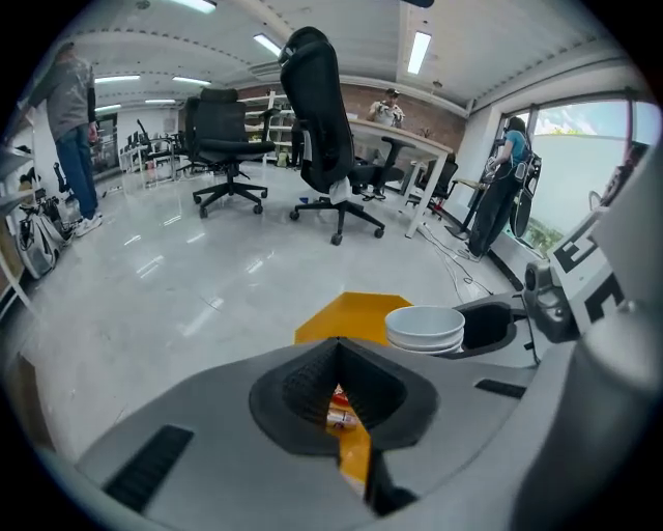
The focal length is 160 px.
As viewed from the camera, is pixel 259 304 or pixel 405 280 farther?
pixel 405 280

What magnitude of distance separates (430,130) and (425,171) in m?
1.931

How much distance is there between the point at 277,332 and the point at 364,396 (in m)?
0.414

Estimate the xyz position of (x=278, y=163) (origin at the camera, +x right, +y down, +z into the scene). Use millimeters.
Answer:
(-1417, -2566, 3485)

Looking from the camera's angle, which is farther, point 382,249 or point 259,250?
point 382,249

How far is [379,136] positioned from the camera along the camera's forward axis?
3.064 ft

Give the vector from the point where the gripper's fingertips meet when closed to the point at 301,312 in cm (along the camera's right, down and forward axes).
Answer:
(-11.2, 10.9, 38.8)

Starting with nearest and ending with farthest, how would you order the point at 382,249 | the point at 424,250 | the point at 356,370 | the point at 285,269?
the point at 356,370 < the point at 285,269 < the point at 382,249 < the point at 424,250

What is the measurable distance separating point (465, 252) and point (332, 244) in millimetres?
1524

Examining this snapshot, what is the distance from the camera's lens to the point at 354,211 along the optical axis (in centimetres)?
109.2

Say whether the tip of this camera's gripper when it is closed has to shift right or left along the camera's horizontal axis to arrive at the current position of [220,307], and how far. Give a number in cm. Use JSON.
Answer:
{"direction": "left", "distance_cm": 37.7}

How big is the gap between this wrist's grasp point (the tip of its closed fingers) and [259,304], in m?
0.460

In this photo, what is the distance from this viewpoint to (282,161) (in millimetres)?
3451

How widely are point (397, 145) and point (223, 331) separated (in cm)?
105.8

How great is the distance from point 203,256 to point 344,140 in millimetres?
828

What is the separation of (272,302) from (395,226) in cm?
129.7

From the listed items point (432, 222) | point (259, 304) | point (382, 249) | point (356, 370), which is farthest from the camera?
point (432, 222)

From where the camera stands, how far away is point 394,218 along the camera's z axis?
164.5 centimetres

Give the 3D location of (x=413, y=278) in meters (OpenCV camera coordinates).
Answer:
(0.436, 0.082, 0.793)

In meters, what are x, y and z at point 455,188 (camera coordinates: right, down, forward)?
(2.865, -1.774, 2.926)

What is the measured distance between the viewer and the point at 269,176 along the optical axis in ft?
7.249

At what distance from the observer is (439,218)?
2320mm

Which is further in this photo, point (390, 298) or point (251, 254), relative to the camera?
point (251, 254)

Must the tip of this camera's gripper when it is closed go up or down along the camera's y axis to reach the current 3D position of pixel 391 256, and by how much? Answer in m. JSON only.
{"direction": "up", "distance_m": 0.095}

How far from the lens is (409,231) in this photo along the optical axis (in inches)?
48.90

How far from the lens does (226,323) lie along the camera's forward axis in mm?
401

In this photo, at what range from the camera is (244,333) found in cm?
39.4
